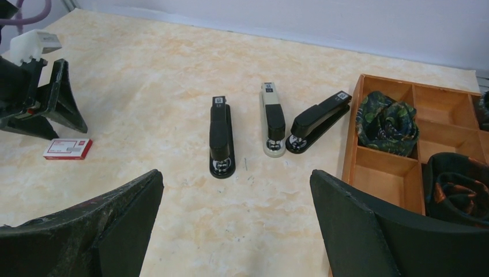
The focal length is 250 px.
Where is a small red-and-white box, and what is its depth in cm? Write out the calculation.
Location: (67, 148)
Edges: (46, 149), (89, 149)
Apparent size = 89 - 46 = 43 px
Actual size ~ 7.3 cm
Depth = focal length * actual size / apparent size = 250 * 7.3 / 43 = 42.4 cm
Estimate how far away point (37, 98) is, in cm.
37.2
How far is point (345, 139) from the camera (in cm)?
42.6
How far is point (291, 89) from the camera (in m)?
0.510
